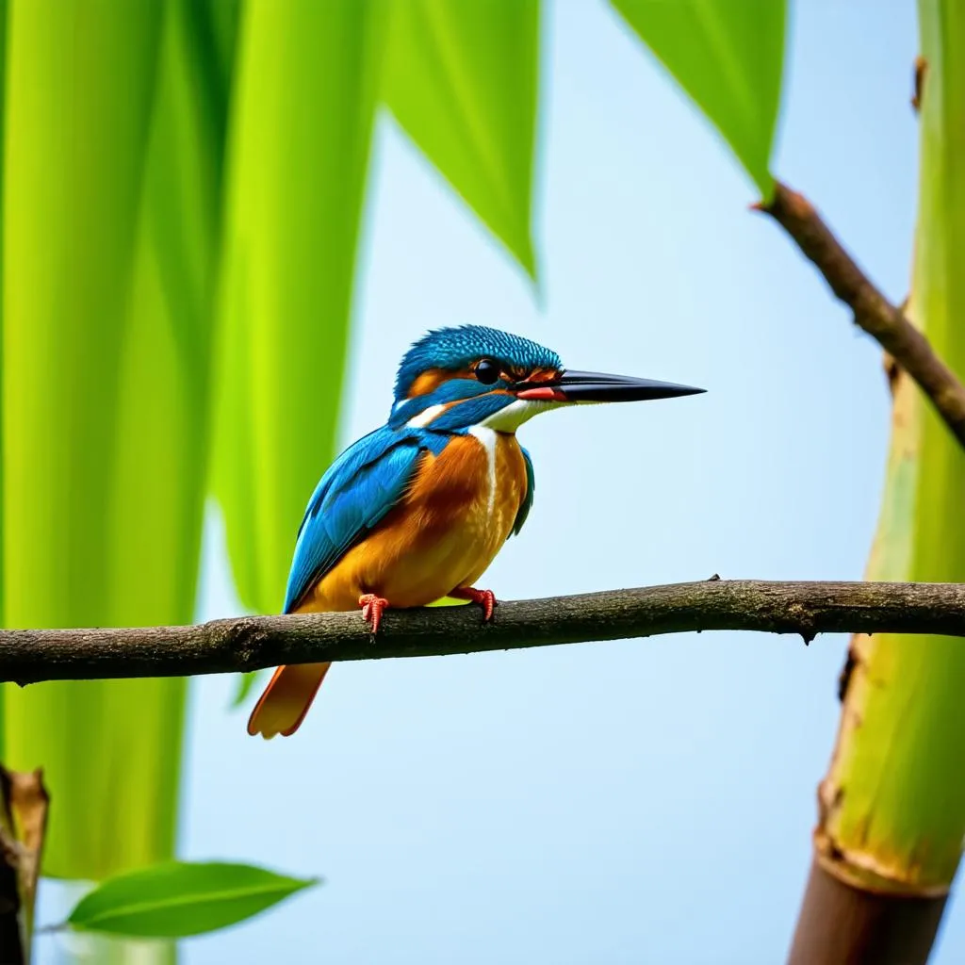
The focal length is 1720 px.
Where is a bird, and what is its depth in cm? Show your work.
Location: (430, 491)
Opposite edges: (248, 730), (546, 349)
Apparent size = sqrt((546 - 248)^2 + (730 - 349)^2) = 484 px
Real size ≈ 11.7 cm
Depth = focal length * real size / apparent size = 1720 * 11.7 / 484 = 41.6 cm
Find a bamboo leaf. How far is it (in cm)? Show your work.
Location: (182, 898)
Opposite edges: (72, 914), (317, 881)
Apparent size = sqrt((317 - 72)^2 + (914 - 881)^2) = 247 px
Real size ≈ 6.6 cm
Depth = focal length * real size / apparent size = 1720 * 6.6 / 247 = 46.0 cm
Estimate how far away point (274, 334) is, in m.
0.48
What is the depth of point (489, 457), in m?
0.41
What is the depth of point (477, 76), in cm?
50.8
